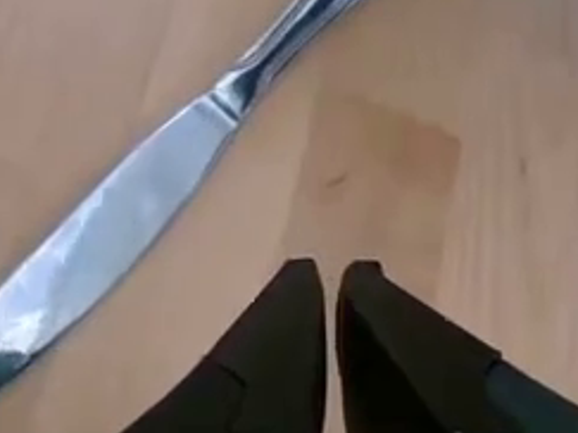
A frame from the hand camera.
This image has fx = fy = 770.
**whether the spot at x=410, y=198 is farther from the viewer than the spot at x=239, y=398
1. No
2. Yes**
2

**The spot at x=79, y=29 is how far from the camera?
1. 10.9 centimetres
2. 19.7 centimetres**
2

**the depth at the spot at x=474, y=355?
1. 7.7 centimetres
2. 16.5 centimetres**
1

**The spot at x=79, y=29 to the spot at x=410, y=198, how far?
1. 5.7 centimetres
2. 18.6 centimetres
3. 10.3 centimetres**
3

